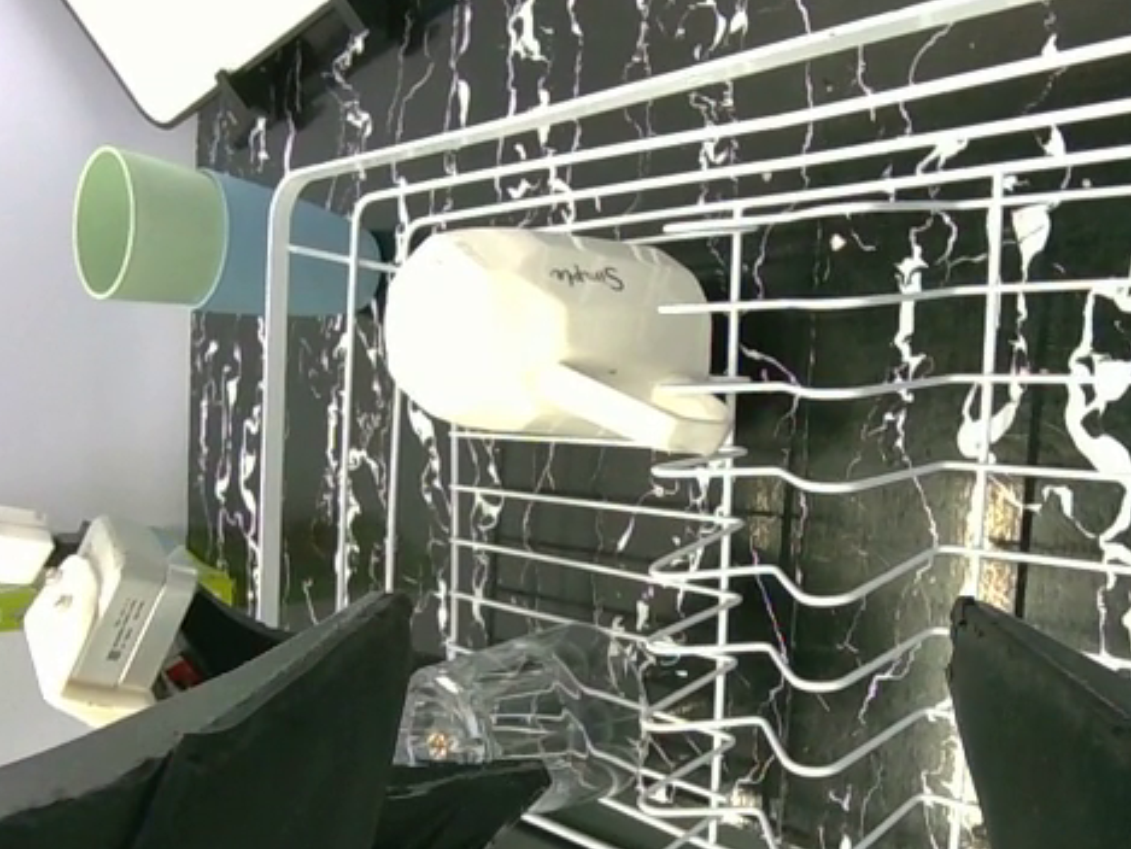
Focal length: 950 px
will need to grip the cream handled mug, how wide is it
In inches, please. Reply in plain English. I'd say 3.0 inches.
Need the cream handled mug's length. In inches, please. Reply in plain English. I'd guess 5.0 inches.
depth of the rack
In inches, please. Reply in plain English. Estimated at 13.2 inches.
